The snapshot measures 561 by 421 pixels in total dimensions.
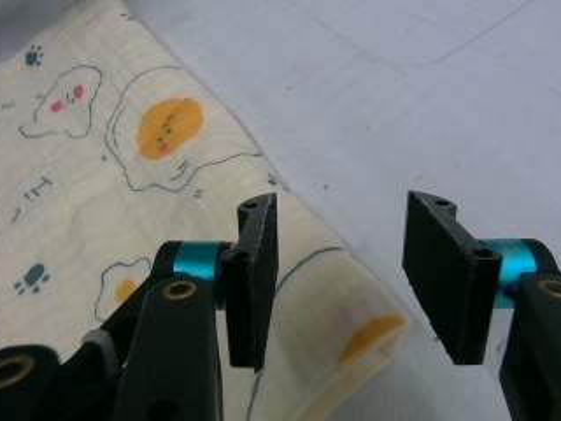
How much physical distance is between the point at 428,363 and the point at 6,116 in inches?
10.79

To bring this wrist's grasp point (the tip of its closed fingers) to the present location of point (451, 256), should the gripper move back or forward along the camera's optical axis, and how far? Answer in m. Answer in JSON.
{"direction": "back", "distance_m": 0.036}

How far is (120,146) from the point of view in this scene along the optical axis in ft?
0.660

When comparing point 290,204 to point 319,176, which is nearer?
point 290,204

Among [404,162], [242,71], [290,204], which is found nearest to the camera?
[290,204]

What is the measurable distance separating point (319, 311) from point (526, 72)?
14.1 cm

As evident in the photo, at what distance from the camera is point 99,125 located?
0.709 feet

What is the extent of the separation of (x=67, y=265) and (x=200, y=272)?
126 millimetres

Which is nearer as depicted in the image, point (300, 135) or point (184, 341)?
point (184, 341)

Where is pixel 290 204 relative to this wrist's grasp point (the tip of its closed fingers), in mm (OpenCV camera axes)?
(-12, -9, 20)

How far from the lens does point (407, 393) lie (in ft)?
0.373

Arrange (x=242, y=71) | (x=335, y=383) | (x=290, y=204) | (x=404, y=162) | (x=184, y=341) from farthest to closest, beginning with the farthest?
(x=242, y=71), (x=404, y=162), (x=290, y=204), (x=335, y=383), (x=184, y=341)

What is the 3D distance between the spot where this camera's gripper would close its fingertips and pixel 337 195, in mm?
46

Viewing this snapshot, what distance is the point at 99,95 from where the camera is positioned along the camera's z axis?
230 millimetres

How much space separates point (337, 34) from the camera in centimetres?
20.5

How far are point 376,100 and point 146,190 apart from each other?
114 millimetres

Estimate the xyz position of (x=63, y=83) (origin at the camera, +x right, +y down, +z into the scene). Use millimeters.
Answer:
(-137, -81, 248)

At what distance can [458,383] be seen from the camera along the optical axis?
111 millimetres

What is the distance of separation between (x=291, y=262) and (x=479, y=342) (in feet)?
0.200

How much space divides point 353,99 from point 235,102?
61mm

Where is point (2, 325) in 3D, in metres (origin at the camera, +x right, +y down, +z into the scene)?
(-0.116, 0.048, 0.166)

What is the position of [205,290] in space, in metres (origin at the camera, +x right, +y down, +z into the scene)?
(-0.013, 0.014, 0.067)

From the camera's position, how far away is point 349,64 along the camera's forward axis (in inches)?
7.52

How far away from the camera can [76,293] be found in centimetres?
16.4

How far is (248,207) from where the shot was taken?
0.312 ft

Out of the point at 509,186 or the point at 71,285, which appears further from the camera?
the point at 71,285

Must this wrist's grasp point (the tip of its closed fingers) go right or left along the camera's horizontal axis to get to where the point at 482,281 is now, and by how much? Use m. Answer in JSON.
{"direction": "right", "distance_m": 0.022}
